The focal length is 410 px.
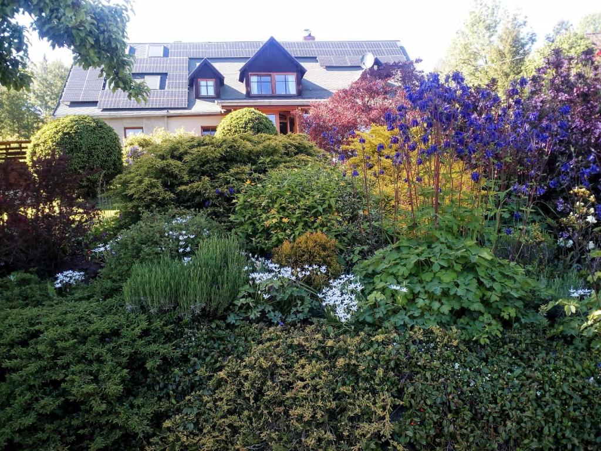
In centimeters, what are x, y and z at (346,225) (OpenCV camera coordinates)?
(48, 0, 433)

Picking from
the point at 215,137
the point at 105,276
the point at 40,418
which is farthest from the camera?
the point at 215,137

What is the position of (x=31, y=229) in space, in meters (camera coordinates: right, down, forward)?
(-2.64, 0.04, 4.07)

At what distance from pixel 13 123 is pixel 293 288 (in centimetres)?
3383

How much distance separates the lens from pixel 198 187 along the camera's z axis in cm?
539

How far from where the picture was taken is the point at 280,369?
2576 millimetres

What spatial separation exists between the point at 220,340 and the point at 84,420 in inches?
35.6

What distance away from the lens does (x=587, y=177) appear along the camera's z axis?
4.18m

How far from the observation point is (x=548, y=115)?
3824 mm

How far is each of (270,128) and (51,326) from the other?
9464mm

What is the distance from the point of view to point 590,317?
8.02 feet

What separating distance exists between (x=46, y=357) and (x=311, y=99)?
1697 cm

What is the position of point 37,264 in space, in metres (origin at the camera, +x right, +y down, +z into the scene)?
(-2.66, 0.39, 4.19)

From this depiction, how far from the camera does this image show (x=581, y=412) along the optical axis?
91.4 inches

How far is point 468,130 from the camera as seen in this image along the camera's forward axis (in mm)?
3285

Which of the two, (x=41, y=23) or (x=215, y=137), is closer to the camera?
(x=41, y=23)

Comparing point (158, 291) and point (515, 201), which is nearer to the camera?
point (158, 291)

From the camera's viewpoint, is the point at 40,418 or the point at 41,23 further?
the point at 41,23

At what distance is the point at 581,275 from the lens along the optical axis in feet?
11.6

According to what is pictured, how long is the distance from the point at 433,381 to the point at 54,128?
1184 cm

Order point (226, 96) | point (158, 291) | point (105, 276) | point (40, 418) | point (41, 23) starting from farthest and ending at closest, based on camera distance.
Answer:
point (226, 96)
point (41, 23)
point (105, 276)
point (158, 291)
point (40, 418)

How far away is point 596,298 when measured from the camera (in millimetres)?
2664

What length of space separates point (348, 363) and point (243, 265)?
4.61 feet
